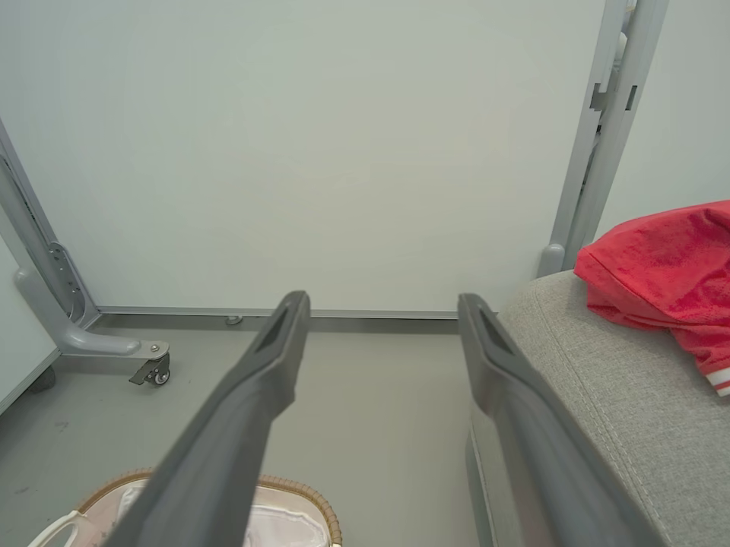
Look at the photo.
What's the camera depth reading for the seat at x=643, y=425? [inches] Answer in JSON.
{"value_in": 9.6}
What's the camera depth reading for the surface at x=729, y=277? [inches] Answer in JSON.
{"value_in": 9.8}
What's the camera depth reading for the red garment at x=728, y=281? [inches] Answer in JSON.
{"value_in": 9.8}
